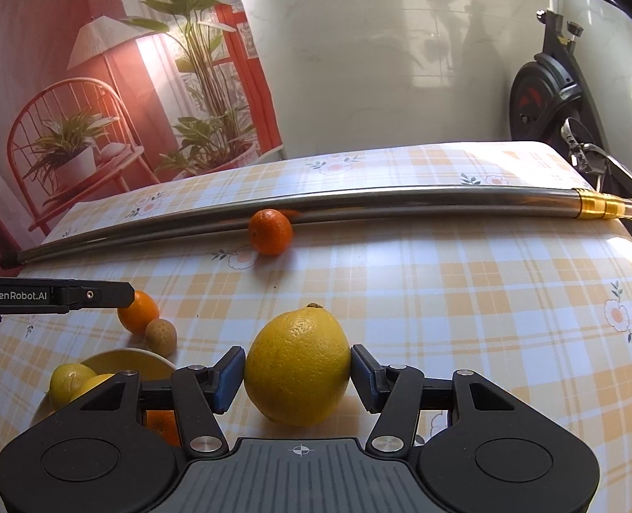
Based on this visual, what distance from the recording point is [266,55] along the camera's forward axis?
1076mm

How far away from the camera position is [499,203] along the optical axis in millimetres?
242

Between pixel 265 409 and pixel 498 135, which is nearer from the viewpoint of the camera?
pixel 265 409

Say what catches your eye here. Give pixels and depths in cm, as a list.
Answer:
- big yellow lemon [297,369]: 11.3 cm
- small brown round fruit [161,338]: 20.4 cm
- orange [163,426]: 12.6 cm
- yellow bowl [126,358]: 18.5 cm
- mandarin [270,232]: 25.0 cm
- steel tube [394,199]: 26.1 cm

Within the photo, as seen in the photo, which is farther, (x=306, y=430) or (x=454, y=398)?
(x=306, y=430)

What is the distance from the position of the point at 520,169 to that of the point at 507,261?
0.18 m

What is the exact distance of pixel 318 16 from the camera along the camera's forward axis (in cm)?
95.3

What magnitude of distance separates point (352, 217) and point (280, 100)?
1.16m

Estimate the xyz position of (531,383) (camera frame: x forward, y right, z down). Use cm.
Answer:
(14.4, 13.5, 7.4)

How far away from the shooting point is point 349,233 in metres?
0.27

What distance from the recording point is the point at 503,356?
16.3 cm

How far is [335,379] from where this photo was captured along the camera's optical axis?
0.385 ft

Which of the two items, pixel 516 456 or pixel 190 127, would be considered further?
pixel 190 127

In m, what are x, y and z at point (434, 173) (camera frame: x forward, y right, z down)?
(0.322, 0.133, -0.094)

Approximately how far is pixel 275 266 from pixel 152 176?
34.34 inches

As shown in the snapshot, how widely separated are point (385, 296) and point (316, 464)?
0.17 m

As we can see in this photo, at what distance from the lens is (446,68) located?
104.2 centimetres

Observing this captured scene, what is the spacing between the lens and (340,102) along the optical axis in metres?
1.22
